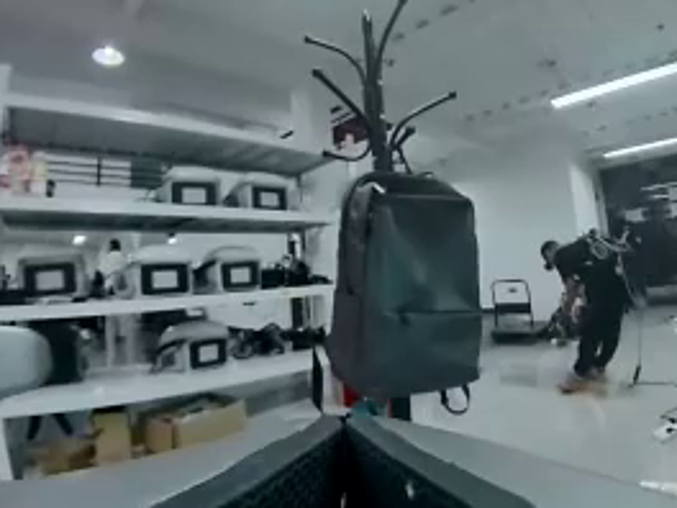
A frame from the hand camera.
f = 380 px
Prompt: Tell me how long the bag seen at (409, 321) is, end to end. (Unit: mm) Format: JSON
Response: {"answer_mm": 417}

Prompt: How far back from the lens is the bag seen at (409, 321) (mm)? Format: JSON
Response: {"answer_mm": 645}

